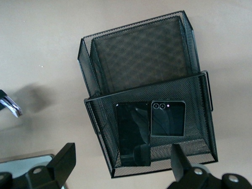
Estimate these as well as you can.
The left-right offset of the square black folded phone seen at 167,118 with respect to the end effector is 8 cm right.
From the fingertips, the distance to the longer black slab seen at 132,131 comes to 20 cm.
